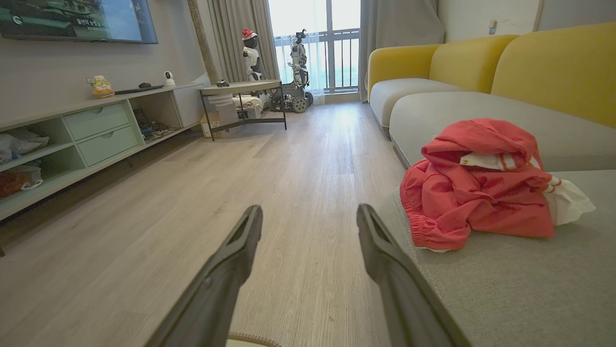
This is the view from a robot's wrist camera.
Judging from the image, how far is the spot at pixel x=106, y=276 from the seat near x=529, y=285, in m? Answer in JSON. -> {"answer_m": 1.13}
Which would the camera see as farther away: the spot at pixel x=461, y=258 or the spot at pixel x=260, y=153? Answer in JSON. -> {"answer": "spot at pixel x=260, y=153"}
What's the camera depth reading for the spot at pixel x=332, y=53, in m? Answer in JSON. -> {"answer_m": 3.59}
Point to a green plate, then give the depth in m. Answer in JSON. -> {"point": null, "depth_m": null}
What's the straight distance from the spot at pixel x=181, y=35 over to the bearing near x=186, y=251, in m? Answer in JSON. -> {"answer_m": null}
